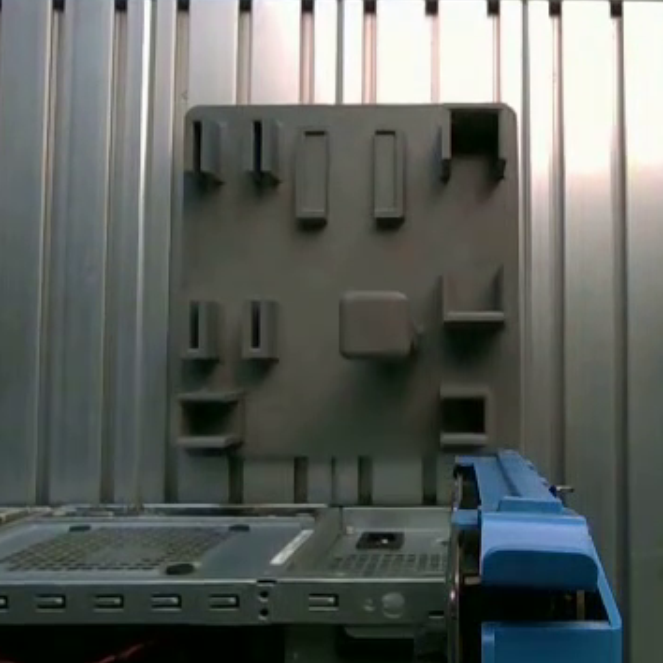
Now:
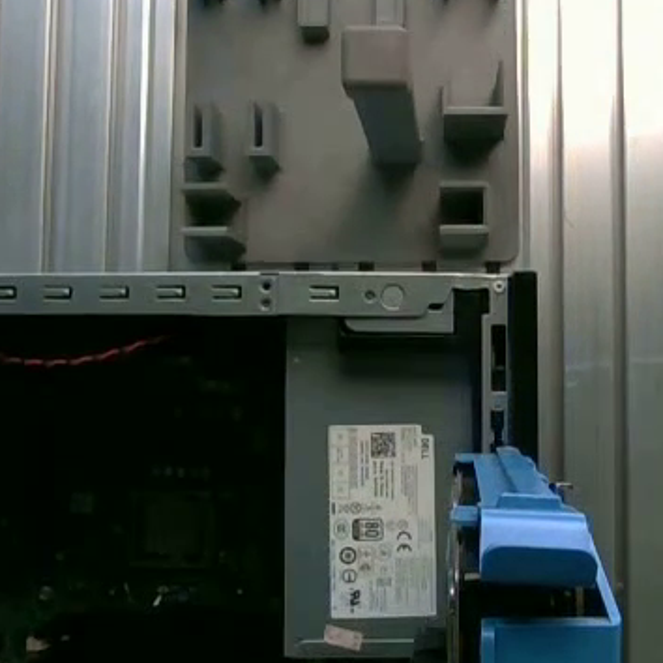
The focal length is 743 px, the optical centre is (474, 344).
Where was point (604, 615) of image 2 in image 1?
on the gripper
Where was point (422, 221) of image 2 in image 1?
[422, 414]
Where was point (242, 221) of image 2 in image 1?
[240, 416]
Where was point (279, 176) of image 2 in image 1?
[277, 368]
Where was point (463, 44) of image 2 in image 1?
[463, 230]
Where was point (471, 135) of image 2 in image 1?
[471, 328]
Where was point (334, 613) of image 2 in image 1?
out of view
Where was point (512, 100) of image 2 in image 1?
[513, 287]
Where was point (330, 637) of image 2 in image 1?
out of view
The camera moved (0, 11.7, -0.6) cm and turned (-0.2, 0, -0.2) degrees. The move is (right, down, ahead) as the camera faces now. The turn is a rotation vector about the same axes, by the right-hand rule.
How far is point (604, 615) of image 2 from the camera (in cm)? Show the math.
In image 1: it moves with the camera, so can't triangulate
Depth ≈ 11.3 cm
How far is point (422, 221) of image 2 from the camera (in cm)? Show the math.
In image 1: (422, 414)
Lens distortion: small
Without the rotation = (422, 414) rotated by (0.2, 0, 0.2) degrees = (422, 411)
Disparity in y = 411 - 221 = 190 px
Pixels from centre = 411 - 344 = 67 px
Depth = (focal length · move down - pixels from centre · move ahead) / disparity = (743 · 11.7 - 67 · (-0.6)) / 190 = (8693.1 - (-40.2)) / 190 = 8733.3 / 190 = 46.0 cm
